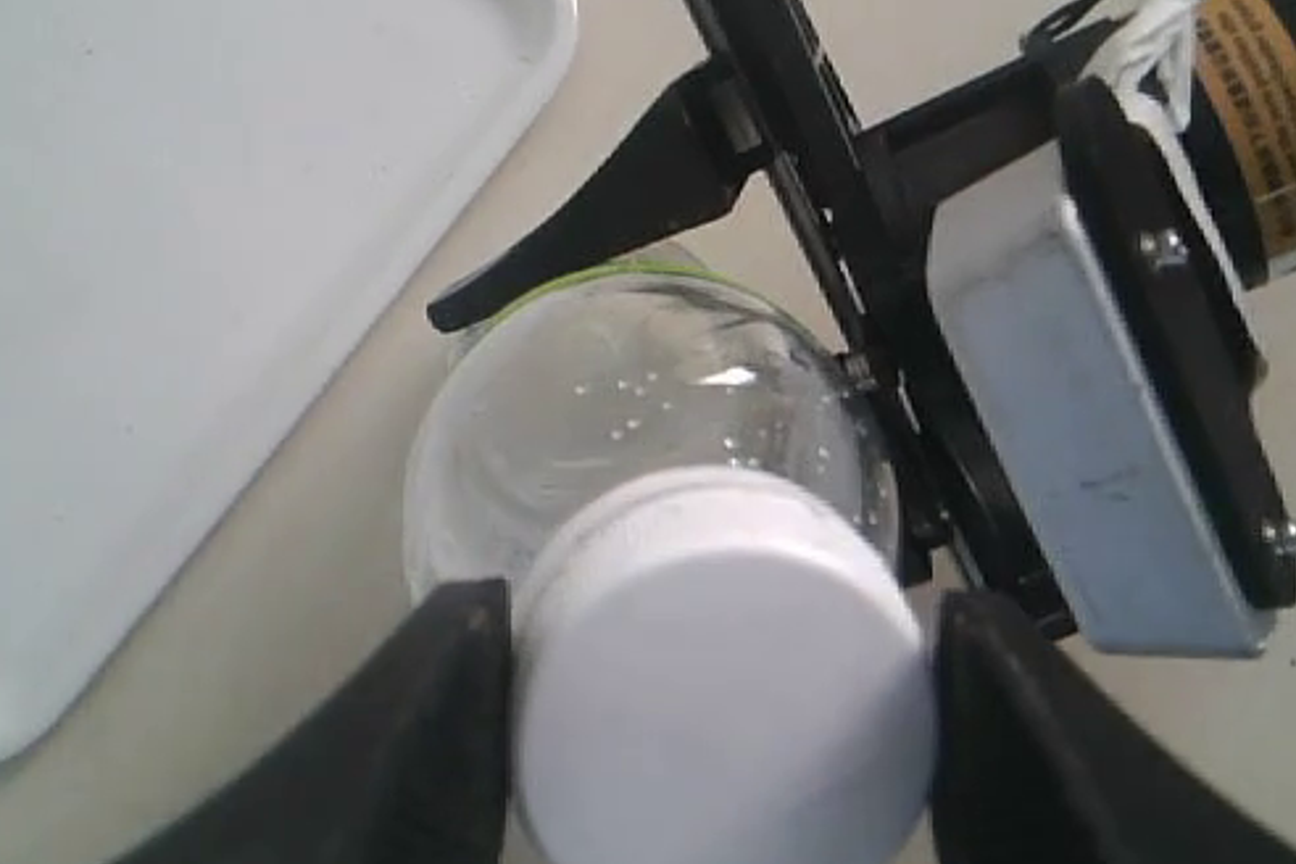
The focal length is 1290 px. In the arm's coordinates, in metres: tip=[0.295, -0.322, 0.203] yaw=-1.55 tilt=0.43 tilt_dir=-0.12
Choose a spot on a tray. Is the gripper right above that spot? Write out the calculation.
Tray: pixel (219, 43)
Where the gripper would land: (672, 514)
Gap right in the picture ≈ -0.123 m
Gap up in the picture ≈ 0.128 m
Picture right, in the arm's axes = (cos(yaw), sin(yaw)) = (cos(-1.55), sin(-1.55)) = (0.021, -1.000)
Picture up, in the arm's axes = (-sin(yaw), cos(yaw)) = (1.000, 0.021)
Move = gap right × picture right + gap up × picture up = -0.123 × (0.021, -1.000) + 0.128 × (1.000, 0.021) = (0.125, 0.126) m
Target = tip + move = (0.295, -0.322) + (0.125, 0.126) = (0.420, -0.196) m
Distance to move = √(0.125² + 0.126²) = 0.177 m
Lined up (within 0.02 m)? 0.177 ≥ 0.02, so no
